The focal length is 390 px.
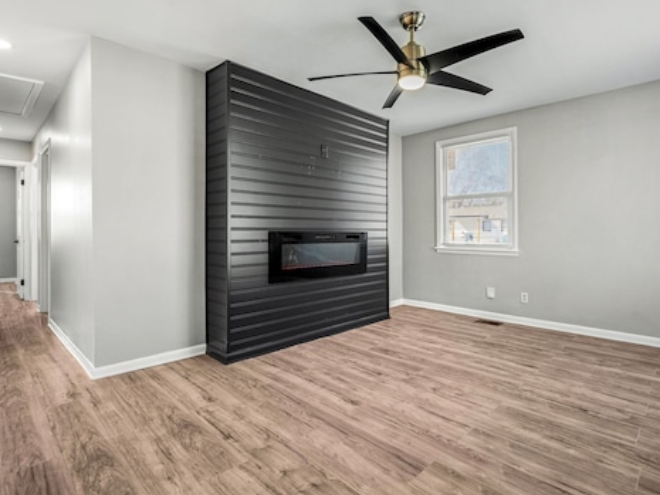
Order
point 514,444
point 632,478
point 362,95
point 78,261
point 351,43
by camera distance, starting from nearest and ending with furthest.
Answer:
point 632,478
point 514,444
point 351,43
point 78,261
point 362,95

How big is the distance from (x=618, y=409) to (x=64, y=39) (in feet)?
15.2

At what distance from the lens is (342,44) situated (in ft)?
9.71

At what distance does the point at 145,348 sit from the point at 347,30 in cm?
293

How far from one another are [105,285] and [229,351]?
3.50ft

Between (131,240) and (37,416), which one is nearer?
(37,416)

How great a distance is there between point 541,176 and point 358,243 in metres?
2.24

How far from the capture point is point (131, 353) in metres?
3.26

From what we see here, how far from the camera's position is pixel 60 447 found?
2.15m

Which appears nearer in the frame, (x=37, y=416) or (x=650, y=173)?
(x=37, y=416)

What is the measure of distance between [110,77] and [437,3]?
2.50 metres

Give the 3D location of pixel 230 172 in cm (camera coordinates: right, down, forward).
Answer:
(-83, -65, 338)

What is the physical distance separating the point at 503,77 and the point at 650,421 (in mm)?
2915

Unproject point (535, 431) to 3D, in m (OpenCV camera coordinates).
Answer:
(1.14, 1.01, 2.12)

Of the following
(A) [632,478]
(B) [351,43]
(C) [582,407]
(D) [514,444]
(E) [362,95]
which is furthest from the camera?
(E) [362,95]

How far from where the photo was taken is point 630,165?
3638mm

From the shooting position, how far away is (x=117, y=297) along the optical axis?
318 cm

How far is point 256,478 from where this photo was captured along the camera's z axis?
182 centimetres

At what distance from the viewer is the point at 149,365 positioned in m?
3.33

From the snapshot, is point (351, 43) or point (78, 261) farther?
point (78, 261)

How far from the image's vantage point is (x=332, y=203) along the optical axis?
4.28 meters

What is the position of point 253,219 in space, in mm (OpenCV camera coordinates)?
(-672, -261, 3558)

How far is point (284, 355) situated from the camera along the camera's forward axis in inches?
141
